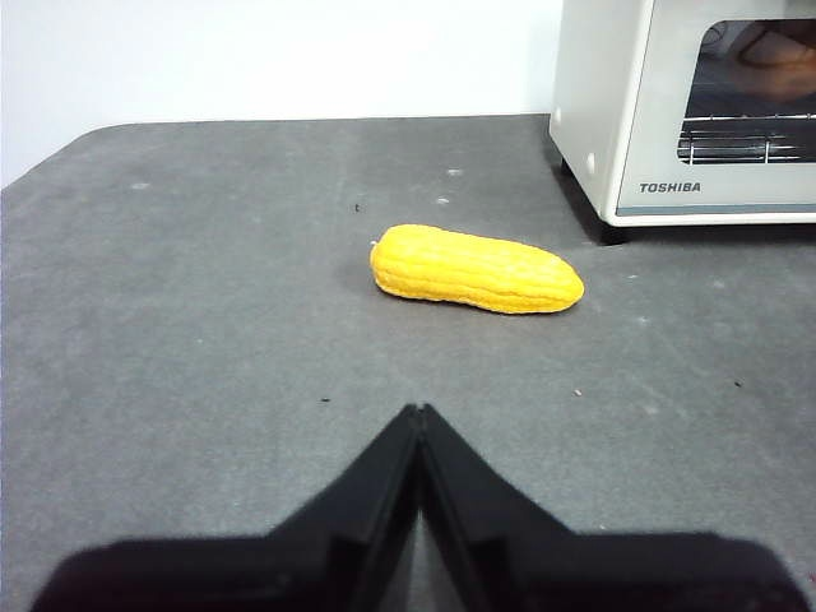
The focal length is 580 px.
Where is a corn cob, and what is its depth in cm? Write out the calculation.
Position in the image: (476, 269)
Opposite edges: (370, 254), (585, 288)
Size in the image = √((585 − 370)² + (288 − 254)²) = 218 px
Real size ≈ 13.6 cm
Depth = focal length × real size / size in the image = 580 × 13.6 / 218 = 36.2 cm
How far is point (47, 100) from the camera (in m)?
0.696
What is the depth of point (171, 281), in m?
0.405
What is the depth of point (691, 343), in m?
0.337
